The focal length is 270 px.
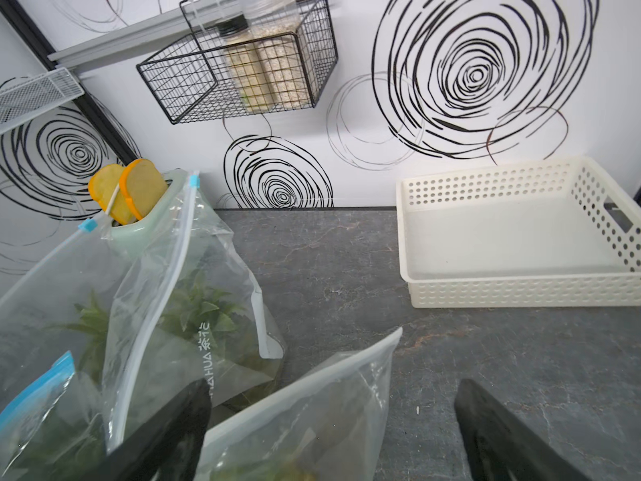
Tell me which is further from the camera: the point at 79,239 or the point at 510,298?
the point at 510,298

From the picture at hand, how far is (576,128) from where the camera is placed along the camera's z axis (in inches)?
17.25

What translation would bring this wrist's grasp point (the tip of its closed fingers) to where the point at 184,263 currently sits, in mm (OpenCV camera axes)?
(-138, -29, 176)

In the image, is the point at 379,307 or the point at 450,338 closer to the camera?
the point at 450,338

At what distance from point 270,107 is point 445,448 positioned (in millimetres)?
478

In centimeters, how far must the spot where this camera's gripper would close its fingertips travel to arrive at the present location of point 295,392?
4.2

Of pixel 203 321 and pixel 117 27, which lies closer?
pixel 203 321

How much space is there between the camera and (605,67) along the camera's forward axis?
37.6 centimetres

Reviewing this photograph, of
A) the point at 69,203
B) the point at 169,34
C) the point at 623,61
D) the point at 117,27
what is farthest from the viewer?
the point at 69,203

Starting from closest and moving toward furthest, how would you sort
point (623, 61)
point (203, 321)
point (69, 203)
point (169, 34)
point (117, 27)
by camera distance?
point (203, 321) → point (623, 61) → point (169, 34) → point (117, 27) → point (69, 203)

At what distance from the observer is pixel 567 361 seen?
33.9 cm

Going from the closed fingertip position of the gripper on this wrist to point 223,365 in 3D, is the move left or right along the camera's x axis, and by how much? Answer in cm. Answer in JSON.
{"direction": "left", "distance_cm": 10.3}

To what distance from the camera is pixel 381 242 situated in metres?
0.566

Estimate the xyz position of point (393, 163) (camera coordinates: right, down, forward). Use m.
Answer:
(0.165, -0.161, 0.591)

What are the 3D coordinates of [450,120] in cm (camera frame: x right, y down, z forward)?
(24.7, -21.3, 49.4)

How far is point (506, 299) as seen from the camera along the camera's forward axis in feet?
1.275

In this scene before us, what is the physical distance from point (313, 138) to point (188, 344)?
47.8 centimetres

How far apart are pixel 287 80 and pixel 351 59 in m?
0.190

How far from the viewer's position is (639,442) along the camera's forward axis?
0.898ft

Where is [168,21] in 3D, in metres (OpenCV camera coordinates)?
(-0.277, -0.375, 0.504)

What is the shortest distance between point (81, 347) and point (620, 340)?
668mm

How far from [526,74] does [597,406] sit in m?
0.447

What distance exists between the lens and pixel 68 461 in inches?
7.56

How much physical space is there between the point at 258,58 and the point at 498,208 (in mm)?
505

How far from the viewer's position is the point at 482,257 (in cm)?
46.8

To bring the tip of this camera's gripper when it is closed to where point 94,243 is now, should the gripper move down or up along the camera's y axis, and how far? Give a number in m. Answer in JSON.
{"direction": "up", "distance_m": 0.047}

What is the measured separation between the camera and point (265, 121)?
62.1cm
